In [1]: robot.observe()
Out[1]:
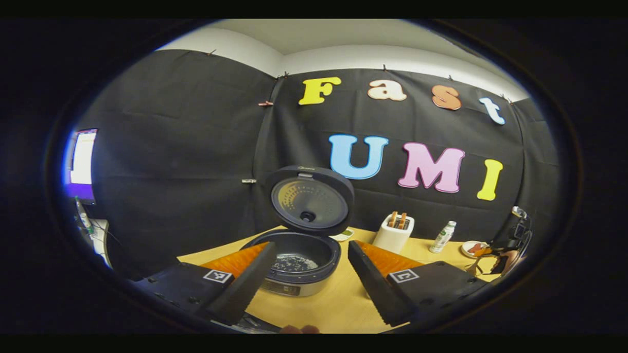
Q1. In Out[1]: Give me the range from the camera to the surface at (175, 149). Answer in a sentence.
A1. The camera is 67.9 centimetres from the surface at (175, 149).

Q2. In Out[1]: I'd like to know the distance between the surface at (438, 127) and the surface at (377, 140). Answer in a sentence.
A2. I get 39.4 centimetres.

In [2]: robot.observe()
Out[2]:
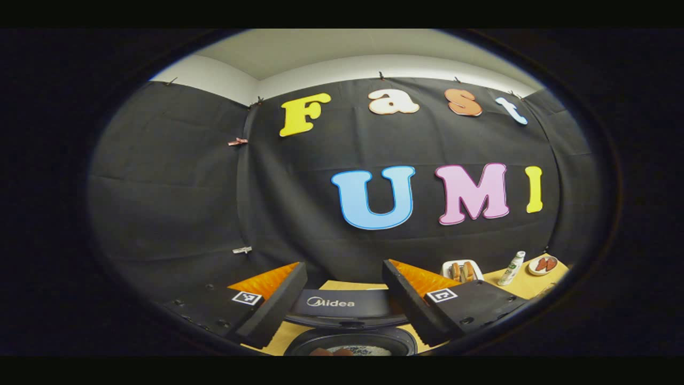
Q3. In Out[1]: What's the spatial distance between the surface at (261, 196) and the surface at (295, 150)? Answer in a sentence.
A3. It's about 47.4 centimetres.

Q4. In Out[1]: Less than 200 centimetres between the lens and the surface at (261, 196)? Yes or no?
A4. yes

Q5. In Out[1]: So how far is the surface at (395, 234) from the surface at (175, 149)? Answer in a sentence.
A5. The distance is about 119.5 centimetres.

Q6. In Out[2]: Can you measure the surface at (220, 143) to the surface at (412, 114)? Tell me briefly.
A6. Approximately 99.1 centimetres.

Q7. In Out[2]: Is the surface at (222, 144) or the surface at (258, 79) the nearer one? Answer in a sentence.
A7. That's the surface at (222, 144).

